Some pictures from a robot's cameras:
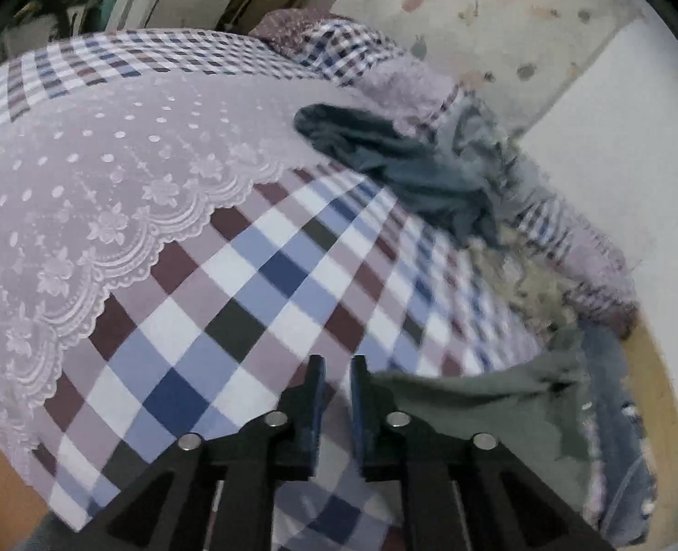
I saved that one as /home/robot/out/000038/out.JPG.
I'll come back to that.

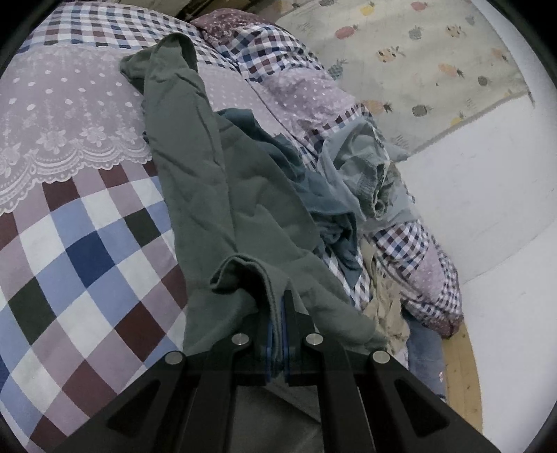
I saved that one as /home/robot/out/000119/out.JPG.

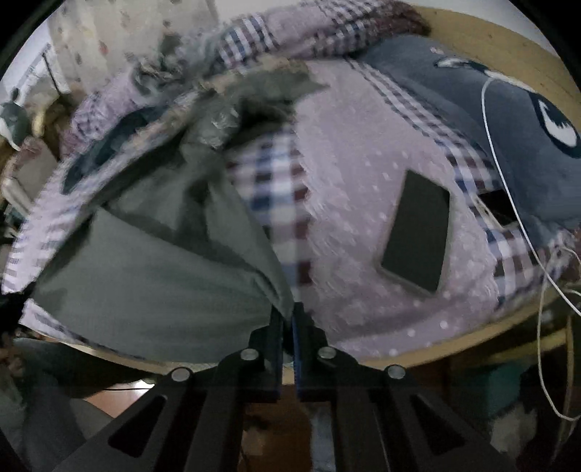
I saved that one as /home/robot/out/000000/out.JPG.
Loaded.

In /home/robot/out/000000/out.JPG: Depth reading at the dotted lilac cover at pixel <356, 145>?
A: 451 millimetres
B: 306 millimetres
B
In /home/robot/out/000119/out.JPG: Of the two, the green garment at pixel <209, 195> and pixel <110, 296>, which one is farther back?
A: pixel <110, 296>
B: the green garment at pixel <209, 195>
B
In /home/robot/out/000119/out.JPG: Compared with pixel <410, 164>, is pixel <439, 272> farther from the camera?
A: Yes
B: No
B
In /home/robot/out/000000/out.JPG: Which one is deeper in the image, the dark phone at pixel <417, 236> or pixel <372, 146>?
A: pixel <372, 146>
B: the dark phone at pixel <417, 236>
A
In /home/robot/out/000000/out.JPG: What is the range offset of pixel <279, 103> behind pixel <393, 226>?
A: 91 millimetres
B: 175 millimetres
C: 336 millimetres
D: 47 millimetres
B
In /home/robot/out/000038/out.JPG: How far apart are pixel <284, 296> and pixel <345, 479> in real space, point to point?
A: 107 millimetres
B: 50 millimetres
A
